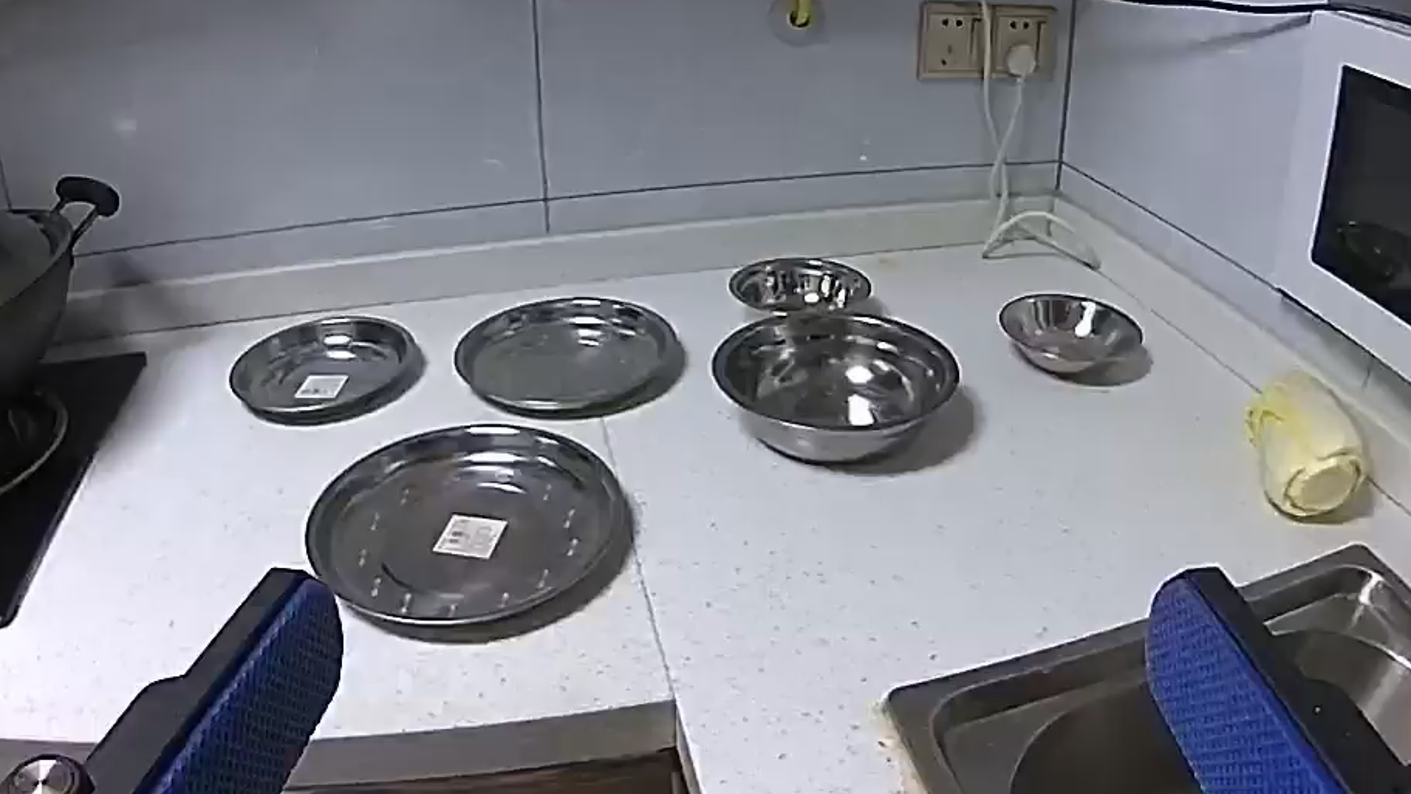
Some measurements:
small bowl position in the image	(802, 285)
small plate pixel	(325, 370)
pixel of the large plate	(472, 528)
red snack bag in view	No.
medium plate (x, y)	(570, 358)
